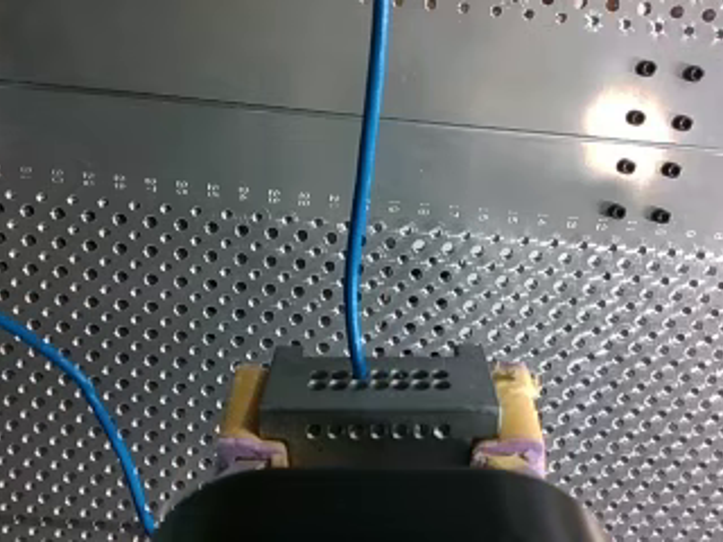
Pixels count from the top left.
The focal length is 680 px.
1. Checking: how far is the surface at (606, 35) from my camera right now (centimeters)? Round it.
approx. 42 cm
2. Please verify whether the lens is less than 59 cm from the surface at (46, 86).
yes
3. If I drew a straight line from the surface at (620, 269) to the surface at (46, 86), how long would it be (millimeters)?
approx. 394 mm
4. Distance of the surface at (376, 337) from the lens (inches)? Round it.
approx. 19 in
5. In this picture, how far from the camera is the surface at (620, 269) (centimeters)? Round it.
approx. 47 cm
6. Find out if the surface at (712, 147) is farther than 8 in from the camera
yes
